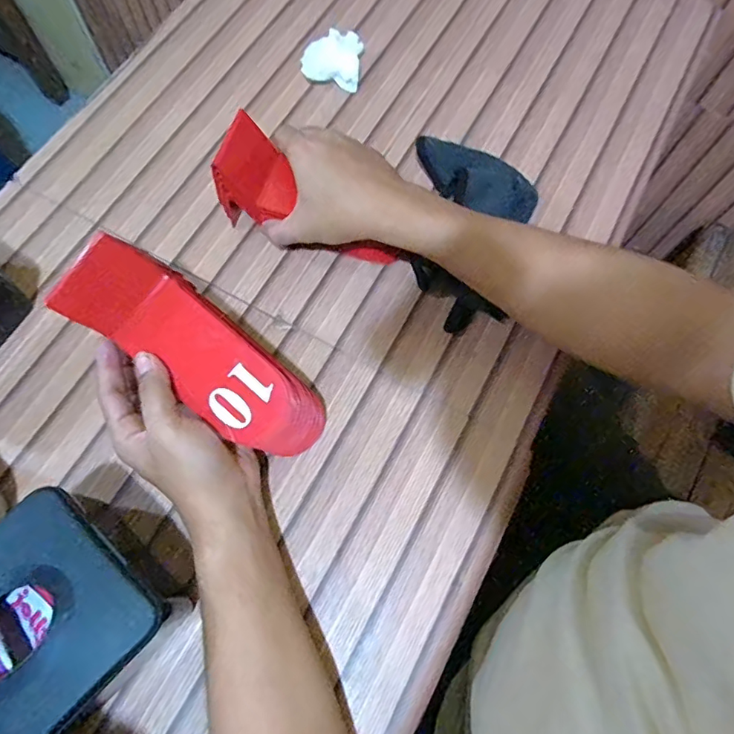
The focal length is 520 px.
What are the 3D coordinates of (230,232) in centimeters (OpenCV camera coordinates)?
(-12.4, -12.2, 47.2)

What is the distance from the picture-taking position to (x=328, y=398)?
425 mm

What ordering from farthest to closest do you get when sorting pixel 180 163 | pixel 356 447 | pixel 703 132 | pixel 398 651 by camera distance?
pixel 703 132 > pixel 180 163 > pixel 356 447 > pixel 398 651

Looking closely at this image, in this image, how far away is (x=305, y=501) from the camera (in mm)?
399

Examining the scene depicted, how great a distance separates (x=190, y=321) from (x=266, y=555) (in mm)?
167

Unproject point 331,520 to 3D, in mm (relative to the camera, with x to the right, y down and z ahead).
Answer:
(-27, 117, 395)

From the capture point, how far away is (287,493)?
0.40 meters

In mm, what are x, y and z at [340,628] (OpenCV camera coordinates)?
(-19, 186, 368)

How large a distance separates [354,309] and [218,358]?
143 millimetres

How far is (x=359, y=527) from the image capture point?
394 mm

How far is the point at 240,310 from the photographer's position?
0.45 m

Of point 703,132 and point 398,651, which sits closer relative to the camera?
point 398,651

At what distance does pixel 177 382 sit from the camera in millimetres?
358

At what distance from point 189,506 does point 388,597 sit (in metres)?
0.16

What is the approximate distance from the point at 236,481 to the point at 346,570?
0.352 feet

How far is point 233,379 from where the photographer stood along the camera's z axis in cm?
35.8

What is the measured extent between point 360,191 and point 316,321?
120 mm

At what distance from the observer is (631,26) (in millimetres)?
567

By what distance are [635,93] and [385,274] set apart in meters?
0.35

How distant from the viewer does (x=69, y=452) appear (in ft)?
1.32

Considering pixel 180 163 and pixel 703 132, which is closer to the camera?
pixel 180 163

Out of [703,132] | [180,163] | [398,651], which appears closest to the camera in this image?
[398,651]
